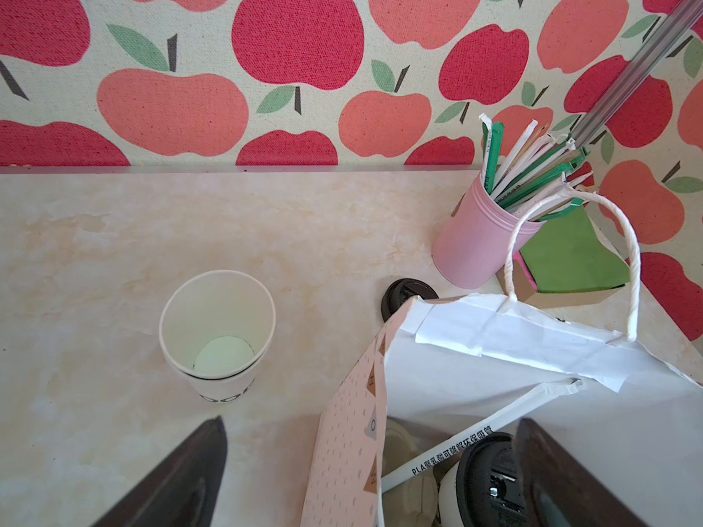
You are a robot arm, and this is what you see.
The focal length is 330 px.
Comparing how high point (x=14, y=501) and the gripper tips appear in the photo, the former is lower.
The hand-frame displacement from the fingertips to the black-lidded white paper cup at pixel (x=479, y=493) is 3.2 inches right, 7.1 inches down and 3.2 inches forward.
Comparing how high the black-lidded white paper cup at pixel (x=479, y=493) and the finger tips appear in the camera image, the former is lower.
